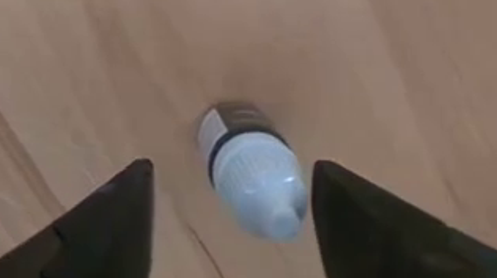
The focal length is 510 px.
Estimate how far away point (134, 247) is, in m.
0.076
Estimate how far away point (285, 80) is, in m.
0.121
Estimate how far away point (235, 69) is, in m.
0.120
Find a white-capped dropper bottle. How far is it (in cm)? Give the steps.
Location: (254, 168)
Opposite edges: (220, 196), (287, 147)
Size in the image = √((287 − 220)² + (196 − 147)²) = 83 px
Actual size ≈ 1.6 cm
Depth = focal length × actual size / size in the image = 510 × 1.6 / 83 = 9.8 cm
